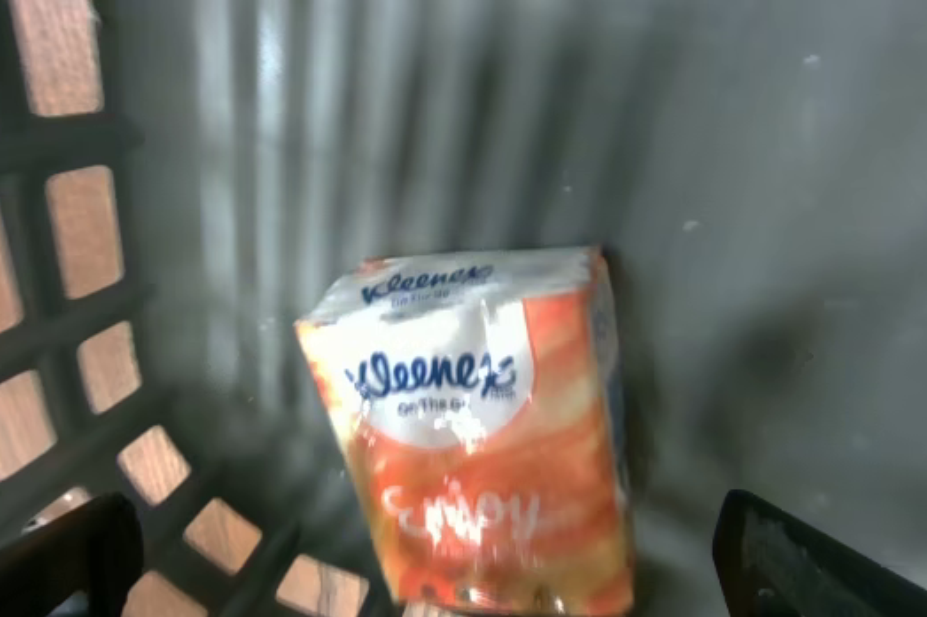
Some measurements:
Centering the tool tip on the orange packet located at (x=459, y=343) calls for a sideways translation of six millimetres to the right.
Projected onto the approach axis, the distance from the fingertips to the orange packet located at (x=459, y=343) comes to thirteen millimetres.
